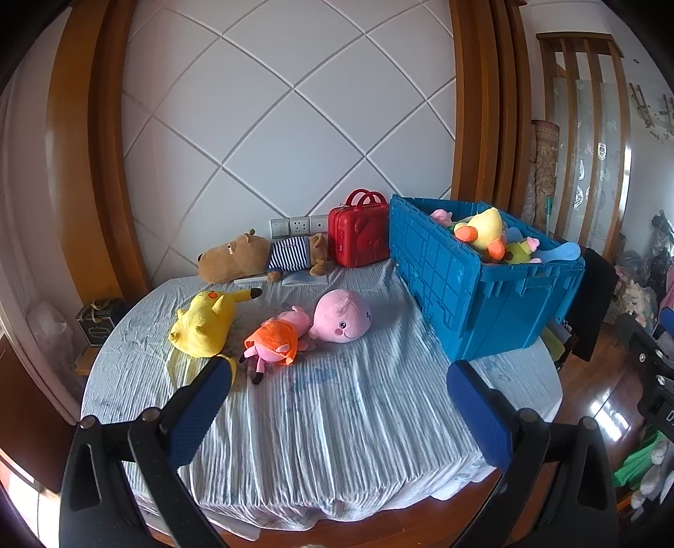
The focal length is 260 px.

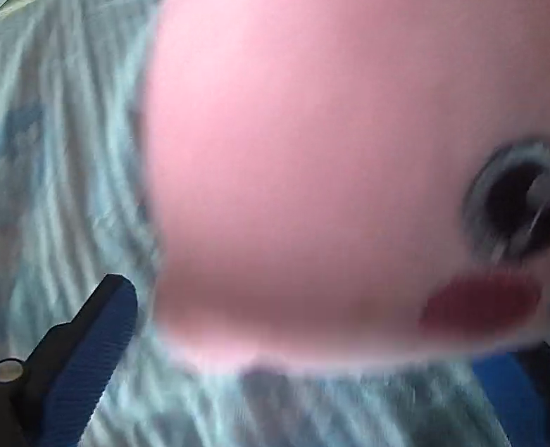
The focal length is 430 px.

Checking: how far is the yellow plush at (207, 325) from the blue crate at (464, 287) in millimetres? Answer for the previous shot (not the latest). 578 mm
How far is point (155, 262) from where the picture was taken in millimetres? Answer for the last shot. 147 mm
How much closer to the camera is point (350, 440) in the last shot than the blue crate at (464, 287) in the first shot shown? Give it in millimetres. 349 mm
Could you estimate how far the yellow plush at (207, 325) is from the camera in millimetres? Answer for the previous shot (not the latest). 565 mm
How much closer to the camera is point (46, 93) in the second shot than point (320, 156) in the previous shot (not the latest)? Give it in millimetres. 782 mm
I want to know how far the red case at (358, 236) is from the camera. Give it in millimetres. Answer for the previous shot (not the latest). 957 mm
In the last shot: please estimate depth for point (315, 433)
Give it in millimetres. 118 mm
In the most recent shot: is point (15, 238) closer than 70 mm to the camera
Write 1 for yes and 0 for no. 0
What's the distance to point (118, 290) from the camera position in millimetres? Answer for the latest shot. 106 mm
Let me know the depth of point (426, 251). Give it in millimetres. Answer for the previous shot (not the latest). 614 mm
